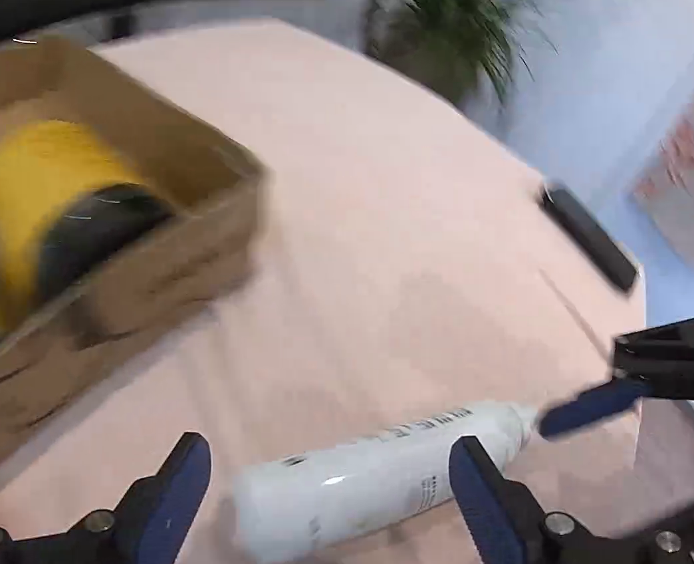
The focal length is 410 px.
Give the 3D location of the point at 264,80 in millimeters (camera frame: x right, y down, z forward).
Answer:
(-93, -240, 436)

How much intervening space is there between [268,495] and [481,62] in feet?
3.756

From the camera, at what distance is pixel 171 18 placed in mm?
861

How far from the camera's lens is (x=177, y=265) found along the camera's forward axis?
16.8 centimetres

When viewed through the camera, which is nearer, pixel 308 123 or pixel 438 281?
pixel 438 281

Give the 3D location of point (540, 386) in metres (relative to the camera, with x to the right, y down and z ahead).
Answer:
(0.140, 0.072, 0.265)

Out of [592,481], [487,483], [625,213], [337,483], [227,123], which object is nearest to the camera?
[487,483]

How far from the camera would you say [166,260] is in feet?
0.522

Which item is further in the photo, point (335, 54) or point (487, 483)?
point (335, 54)

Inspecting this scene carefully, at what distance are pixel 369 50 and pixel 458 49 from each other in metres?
0.347

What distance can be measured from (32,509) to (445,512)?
0.663 ft

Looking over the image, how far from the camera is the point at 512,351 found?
10.75 inches

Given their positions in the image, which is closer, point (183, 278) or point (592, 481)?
point (183, 278)

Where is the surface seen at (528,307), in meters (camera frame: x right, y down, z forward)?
(0.149, 0.018, 0.312)

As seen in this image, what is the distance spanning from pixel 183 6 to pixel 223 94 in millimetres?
793

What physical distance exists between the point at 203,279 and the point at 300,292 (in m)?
0.065

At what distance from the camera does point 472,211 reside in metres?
0.377

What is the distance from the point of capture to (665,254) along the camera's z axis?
1199 millimetres

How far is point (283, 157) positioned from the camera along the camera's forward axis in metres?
0.333

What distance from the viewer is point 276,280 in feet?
0.797

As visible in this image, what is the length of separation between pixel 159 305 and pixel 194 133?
106mm

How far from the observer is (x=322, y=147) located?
0.363 m

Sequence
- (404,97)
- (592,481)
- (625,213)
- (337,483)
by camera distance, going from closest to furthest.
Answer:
(337,483)
(592,481)
(404,97)
(625,213)
